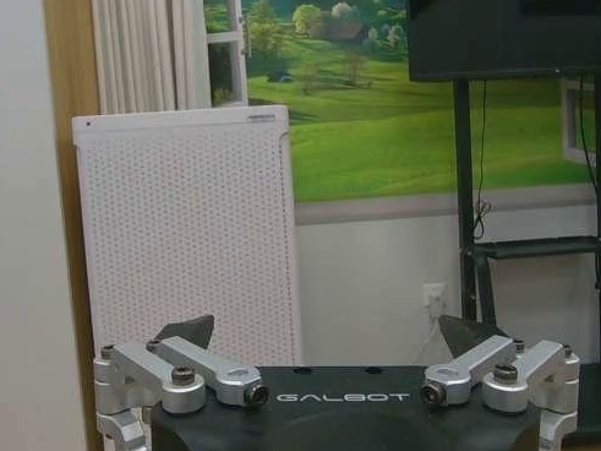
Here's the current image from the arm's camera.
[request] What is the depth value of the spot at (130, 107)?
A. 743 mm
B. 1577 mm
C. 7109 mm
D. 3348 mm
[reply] B.
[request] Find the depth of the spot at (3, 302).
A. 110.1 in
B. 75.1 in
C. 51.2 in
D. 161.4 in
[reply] C.
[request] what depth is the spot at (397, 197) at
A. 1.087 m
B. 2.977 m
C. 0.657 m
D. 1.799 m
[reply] D.
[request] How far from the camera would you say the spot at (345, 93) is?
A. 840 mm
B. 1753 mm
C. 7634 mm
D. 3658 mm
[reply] B.
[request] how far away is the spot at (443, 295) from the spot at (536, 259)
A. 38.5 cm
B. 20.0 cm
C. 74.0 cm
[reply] A.
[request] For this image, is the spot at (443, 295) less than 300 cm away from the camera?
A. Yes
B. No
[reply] A.
